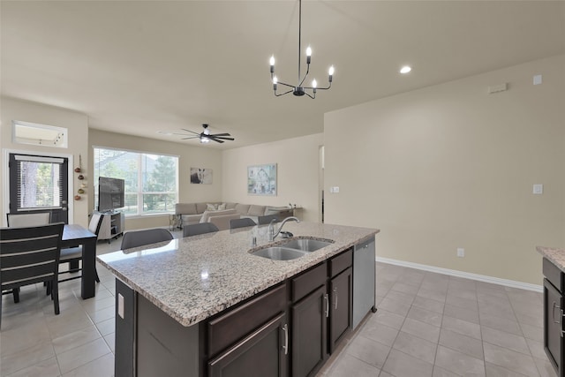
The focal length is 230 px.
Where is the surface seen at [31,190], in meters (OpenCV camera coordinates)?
(-4.55, 0.03, 4.18)

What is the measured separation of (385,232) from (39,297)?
15.7 feet

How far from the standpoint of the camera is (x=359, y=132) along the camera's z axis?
4.17 m

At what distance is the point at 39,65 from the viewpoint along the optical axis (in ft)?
9.32

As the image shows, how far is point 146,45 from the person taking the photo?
8.07 ft

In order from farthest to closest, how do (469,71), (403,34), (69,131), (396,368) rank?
(69,131)
(469,71)
(403,34)
(396,368)

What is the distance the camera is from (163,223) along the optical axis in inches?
289

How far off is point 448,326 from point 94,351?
10.1 ft

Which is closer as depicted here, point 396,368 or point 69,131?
point 396,368

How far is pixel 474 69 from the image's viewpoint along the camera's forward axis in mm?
2986

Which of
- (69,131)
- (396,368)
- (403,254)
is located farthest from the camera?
(69,131)

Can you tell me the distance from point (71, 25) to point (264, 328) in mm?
3094

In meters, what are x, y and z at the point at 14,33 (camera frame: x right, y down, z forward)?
(-2.63, -1.52, 2.26)

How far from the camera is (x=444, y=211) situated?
11.2 ft

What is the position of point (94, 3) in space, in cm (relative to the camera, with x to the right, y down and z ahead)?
(-156, -153, 191)

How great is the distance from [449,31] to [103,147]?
738 centimetres

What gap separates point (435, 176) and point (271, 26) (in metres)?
3.03

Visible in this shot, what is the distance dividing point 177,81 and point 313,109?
94.7 inches

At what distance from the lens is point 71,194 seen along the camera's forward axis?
4512 millimetres

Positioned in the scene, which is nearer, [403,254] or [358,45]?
[358,45]

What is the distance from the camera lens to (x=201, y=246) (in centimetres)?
179

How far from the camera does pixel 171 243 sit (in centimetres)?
188

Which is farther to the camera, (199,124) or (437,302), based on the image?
(199,124)
